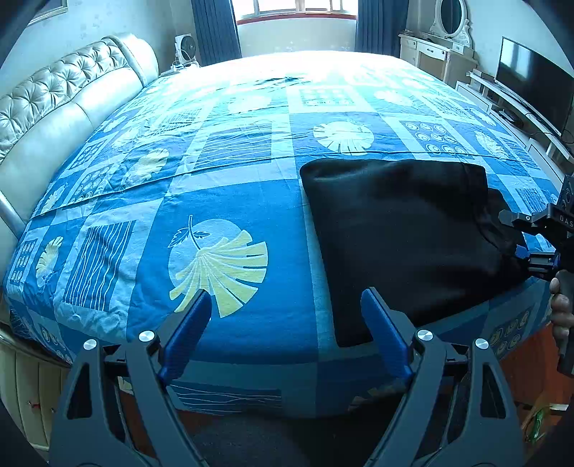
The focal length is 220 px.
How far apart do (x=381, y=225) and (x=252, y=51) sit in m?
3.14

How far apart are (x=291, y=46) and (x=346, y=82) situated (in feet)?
8.11

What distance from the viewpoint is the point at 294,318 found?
0.20 metres

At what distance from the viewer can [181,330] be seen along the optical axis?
7.9 cm

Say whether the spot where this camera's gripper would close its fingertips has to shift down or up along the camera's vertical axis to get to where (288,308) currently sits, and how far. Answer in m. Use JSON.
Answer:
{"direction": "down", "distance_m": 0.039}

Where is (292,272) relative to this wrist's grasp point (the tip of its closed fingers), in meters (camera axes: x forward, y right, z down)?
(0.101, 0.007, 0.008)

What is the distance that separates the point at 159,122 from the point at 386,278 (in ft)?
2.45

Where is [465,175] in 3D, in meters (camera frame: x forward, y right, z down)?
(0.215, 0.237, -0.076)

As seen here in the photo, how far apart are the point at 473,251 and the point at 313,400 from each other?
0.26 m

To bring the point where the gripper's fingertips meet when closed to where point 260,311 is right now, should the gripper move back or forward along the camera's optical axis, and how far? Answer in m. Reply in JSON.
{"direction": "forward", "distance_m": 0.078}

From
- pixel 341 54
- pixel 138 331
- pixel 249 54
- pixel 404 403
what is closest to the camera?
pixel 404 403

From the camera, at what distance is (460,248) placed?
0.19 metres

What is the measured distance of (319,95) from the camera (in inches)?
21.50

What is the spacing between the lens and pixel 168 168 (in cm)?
38.3

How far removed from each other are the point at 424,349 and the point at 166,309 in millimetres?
242

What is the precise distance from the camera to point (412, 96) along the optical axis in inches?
21.97

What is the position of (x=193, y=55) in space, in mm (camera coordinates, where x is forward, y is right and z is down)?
(1803, -1093, -2069)

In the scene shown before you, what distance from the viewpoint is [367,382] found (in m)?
0.20

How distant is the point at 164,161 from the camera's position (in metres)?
0.40

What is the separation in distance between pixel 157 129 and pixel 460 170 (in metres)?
0.73

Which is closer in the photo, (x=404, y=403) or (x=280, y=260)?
(x=404, y=403)

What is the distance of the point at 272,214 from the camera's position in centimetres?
28.2

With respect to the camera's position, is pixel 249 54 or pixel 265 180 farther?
pixel 249 54

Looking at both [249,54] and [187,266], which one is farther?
[249,54]

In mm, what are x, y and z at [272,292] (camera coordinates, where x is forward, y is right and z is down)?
(219, -14, 61)

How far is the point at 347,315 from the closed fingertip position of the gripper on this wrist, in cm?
8.3

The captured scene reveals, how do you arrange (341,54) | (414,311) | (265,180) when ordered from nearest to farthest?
(414,311) < (265,180) < (341,54)
